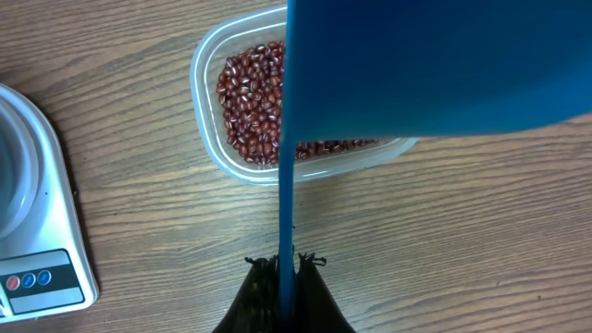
For this image, determine the depth of point (400, 140). In centimeters, please. Return JSON. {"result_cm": 21.5}
Checking: how far is the blue scoop @ (435, 64) from my camera right now (centimeters)? Return JSON. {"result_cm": 23.5}
The tub @ (204, 102) is how far from the blue scoop @ (435, 64) (centimeters)? Return JSON. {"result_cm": 17.9}
When you look at this photo, can you tell me which of the two, point (317, 233) or point (235, 35), is positioned farther away from the camera that took it? Return JSON. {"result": "point (317, 233)"}
Work out how far the tub @ (204, 102) is from the camera's viewpoint. In centimeters, please. Return JSON. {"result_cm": 20.7}
